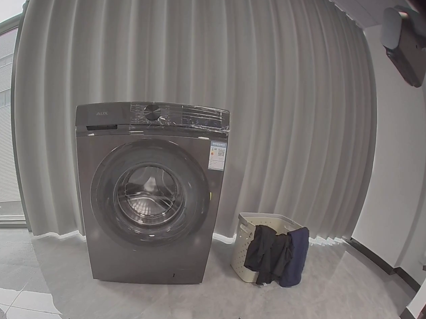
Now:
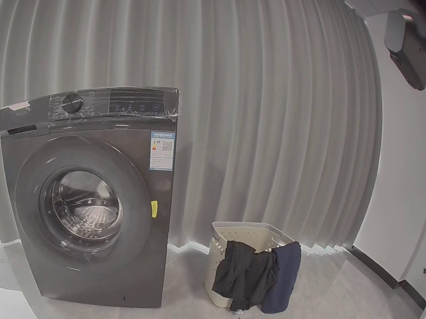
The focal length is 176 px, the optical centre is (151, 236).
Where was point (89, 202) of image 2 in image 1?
[152, 194]
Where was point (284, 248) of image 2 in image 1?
[296, 231]
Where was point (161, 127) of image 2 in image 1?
[218, 138]
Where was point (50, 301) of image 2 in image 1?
[101, 283]
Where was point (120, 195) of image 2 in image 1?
[184, 187]
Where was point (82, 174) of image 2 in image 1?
[153, 169]
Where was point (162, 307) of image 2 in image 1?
[202, 283]
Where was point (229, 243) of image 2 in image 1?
[257, 226]
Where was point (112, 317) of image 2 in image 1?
[162, 292]
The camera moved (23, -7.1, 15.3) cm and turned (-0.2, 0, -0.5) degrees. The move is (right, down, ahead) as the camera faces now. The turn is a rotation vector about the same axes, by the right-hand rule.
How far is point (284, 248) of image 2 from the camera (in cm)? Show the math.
In image 1: (296, 231)
Lens distortion: too large to triangulate
Depth by eye ≈ 63.4 cm
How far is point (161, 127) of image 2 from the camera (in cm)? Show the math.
In image 1: (218, 138)
Lens distortion: too large to triangulate
Depth by eye ≈ 43.6 cm
